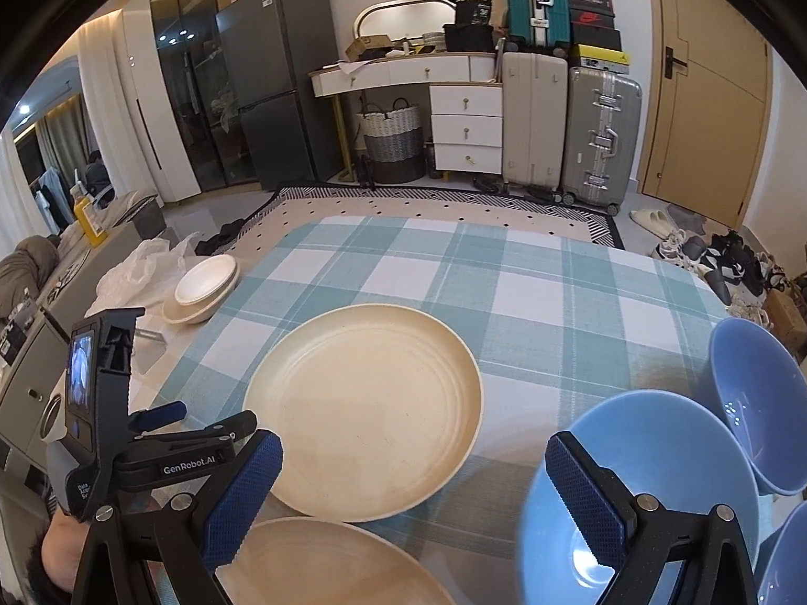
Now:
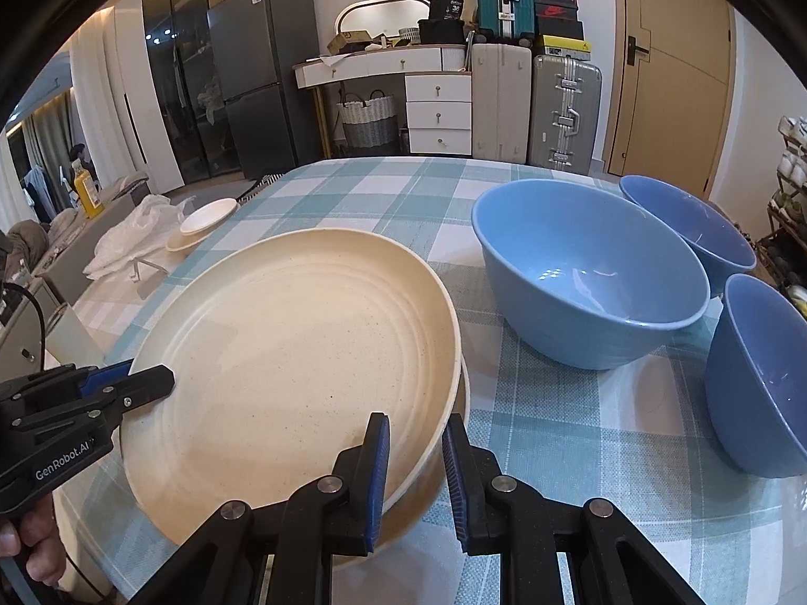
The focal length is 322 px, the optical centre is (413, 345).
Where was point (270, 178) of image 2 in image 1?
[288, 193]
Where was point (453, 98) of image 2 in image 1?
[483, 112]
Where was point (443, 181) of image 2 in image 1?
[476, 278]
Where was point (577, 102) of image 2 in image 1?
[616, 121]
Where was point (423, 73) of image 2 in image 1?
[450, 83]
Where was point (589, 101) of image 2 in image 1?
[628, 120]
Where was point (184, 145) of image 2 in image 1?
[199, 151]
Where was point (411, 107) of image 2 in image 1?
[437, 120]
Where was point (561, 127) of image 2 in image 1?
[598, 148]
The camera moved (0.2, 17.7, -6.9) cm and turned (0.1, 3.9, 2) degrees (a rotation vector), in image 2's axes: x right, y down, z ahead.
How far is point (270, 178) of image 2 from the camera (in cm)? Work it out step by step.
In image 1: (288, 193)
Lens distortion: too large to triangulate
Estimated depth ≈ 193.6 cm
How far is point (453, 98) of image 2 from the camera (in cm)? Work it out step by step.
In image 1: (483, 112)
Lens distortion: too large to triangulate
Estimated depth ≈ 143.2 cm
